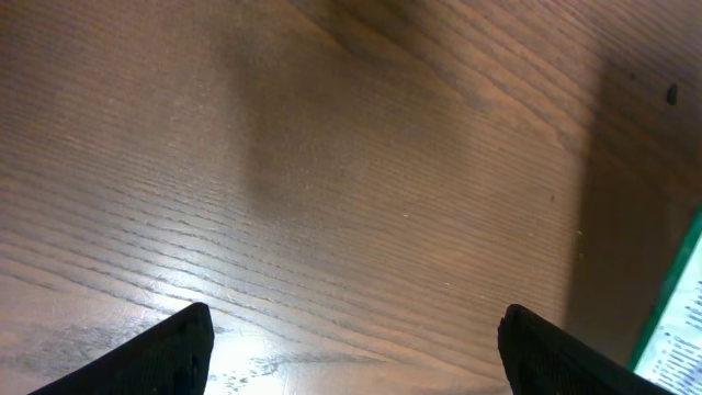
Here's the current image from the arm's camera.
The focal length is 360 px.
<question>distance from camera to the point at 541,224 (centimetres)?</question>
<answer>26.3 cm</answer>
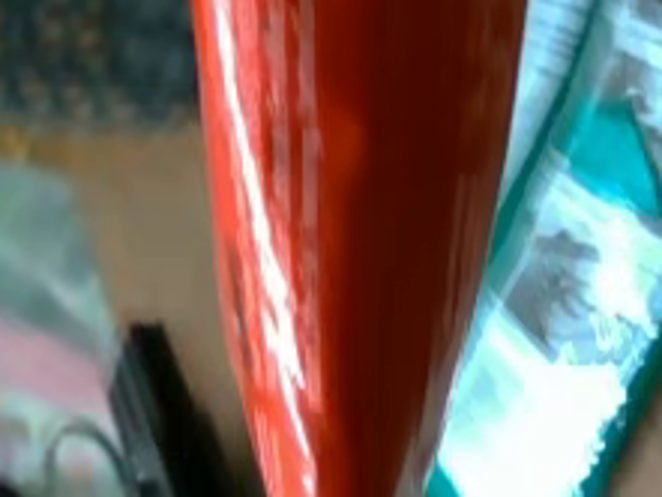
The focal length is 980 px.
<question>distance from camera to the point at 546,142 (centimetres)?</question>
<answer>29.7 cm</answer>
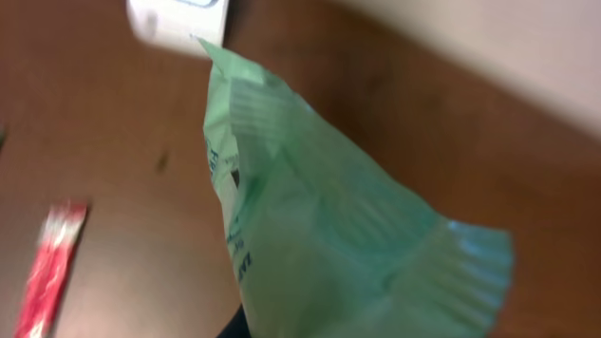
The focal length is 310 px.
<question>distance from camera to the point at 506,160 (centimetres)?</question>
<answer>44.8 cm</answer>
